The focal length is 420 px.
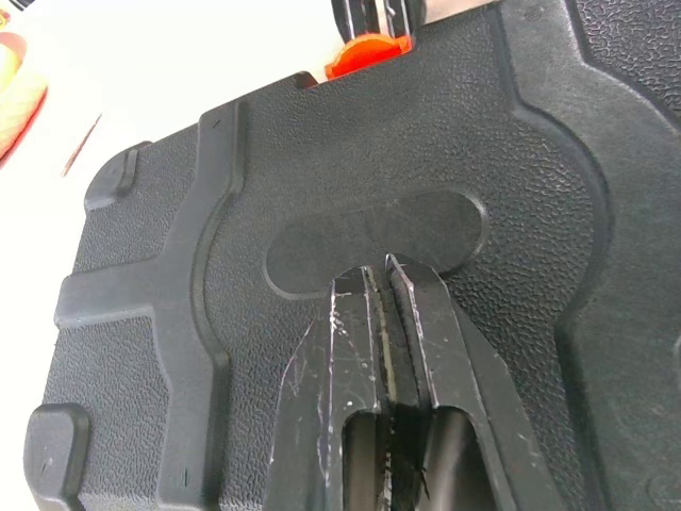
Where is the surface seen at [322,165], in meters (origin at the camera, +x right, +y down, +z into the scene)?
(-0.006, -0.029, 0.134)

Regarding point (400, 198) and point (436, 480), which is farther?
point (400, 198)

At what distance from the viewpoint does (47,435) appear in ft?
0.470

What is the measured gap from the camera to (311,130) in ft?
0.459

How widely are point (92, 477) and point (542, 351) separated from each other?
0.140 metres

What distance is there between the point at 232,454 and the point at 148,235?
84 mm

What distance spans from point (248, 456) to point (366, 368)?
0.069 meters

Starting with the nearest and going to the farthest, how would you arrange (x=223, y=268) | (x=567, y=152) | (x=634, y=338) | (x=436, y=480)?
(x=436, y=480) → (x=634, y=338) → (x=567, y=152) → (x=223, y=268)

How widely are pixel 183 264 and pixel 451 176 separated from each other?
8.9cm

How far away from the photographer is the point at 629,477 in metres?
0.078

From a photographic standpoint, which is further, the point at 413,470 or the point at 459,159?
the point at 459,159

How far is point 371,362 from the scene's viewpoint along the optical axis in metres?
0.061

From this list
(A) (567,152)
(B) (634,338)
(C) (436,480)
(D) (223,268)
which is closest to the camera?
(C) (436,480)

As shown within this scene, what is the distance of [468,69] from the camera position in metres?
0.127

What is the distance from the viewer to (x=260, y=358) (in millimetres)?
117

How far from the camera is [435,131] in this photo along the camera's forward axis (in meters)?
0.124

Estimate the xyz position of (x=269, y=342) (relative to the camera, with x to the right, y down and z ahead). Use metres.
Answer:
(-0.020, 0.024, 0.117)

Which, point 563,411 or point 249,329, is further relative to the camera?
point 249,329

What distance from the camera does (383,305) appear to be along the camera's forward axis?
3.50 inches

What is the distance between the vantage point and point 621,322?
8.7 cm

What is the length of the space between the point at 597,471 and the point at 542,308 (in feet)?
0.111

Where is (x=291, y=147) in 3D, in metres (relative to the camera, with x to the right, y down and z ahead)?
(-0.017, -0.037, 0.140)

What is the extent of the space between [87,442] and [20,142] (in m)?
0.396
